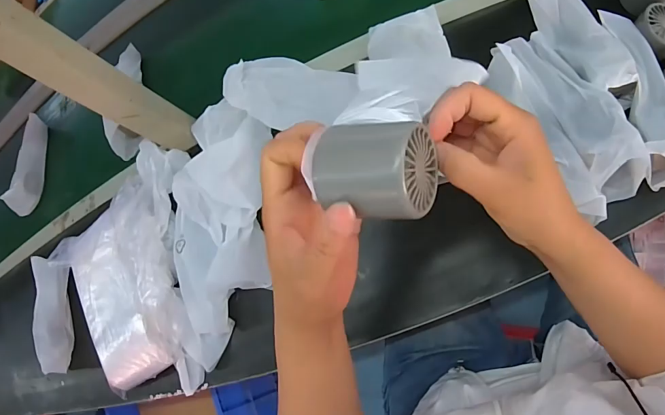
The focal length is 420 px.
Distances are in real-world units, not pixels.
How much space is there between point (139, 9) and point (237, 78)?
0.385 meters

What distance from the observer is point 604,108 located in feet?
1.032

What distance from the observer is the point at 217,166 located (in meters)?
0.467

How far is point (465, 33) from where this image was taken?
16.29 inches

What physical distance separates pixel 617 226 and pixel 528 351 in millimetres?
184

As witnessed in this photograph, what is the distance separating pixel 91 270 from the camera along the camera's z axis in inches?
20.45

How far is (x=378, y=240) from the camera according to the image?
481 millimetres

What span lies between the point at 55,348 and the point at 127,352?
19.2 cm

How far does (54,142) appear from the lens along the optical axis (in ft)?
2.290

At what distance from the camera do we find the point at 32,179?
2.116 ft

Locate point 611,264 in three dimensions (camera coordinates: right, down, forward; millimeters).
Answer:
(192, 43, 243)

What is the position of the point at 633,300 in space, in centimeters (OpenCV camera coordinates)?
(21.7, 7.3, 24.3)

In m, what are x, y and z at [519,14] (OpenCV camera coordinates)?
(0.211, -0.224, 0.411)

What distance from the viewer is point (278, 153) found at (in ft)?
0.850

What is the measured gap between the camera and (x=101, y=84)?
363mm

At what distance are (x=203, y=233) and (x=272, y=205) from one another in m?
0.261
